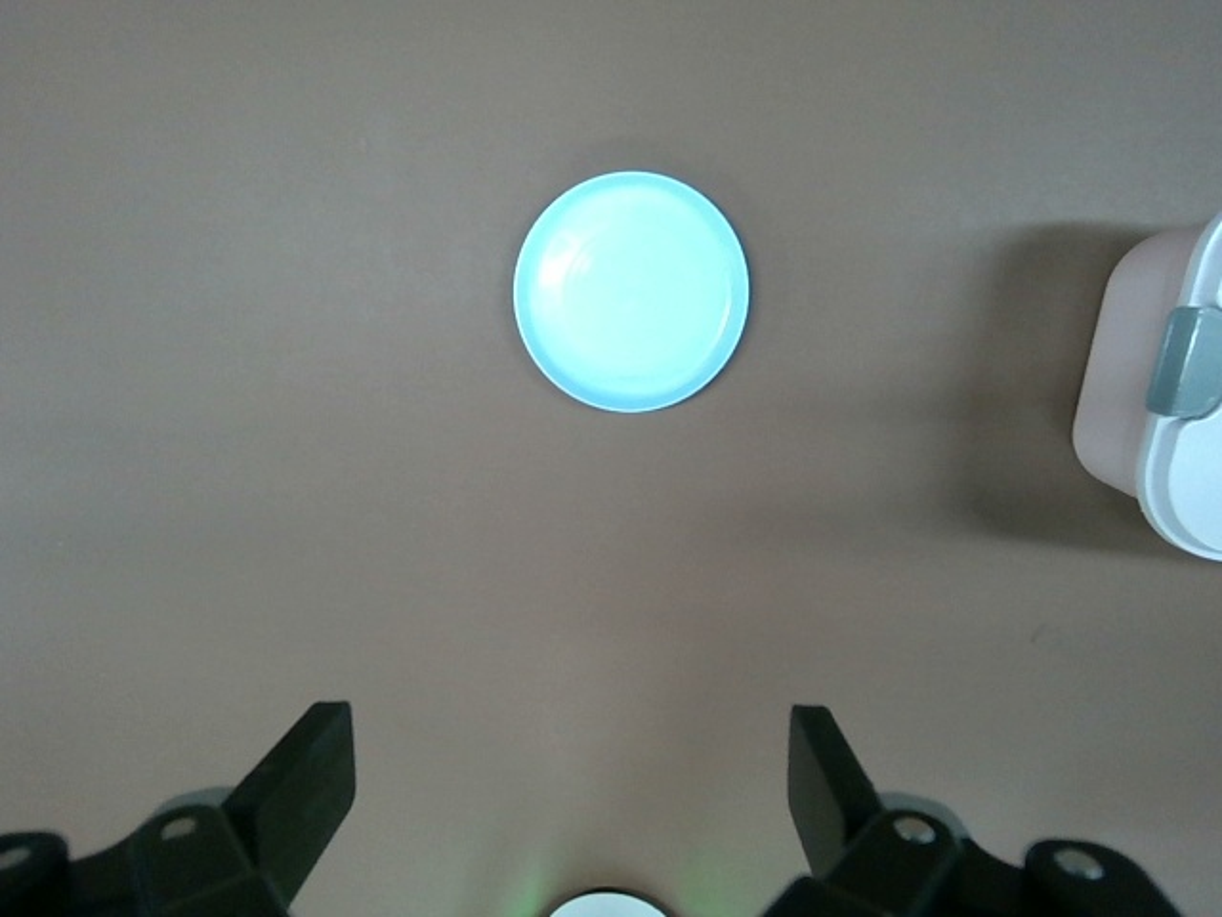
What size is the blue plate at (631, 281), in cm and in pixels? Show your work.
Physical span ≈ 18.5 cm
Edges: (631, 172), (631, 411)
Span in pixels = 411 − 172 = 239 px
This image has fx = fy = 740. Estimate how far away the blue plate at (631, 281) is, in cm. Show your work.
Distance from the camera = focal length × physical span ÷ span in pixels = 740 × 18.5 ÷ 239 = 57.3 cm
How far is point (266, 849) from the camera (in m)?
0.12
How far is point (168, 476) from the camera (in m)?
0.66
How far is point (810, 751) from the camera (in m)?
0.13
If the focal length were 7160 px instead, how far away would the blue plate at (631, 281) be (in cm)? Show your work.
Distance from the camera = focal length × physical span ÷ span in pixels = 7160 × 18.5 ÷ 239 = 554.2 cm
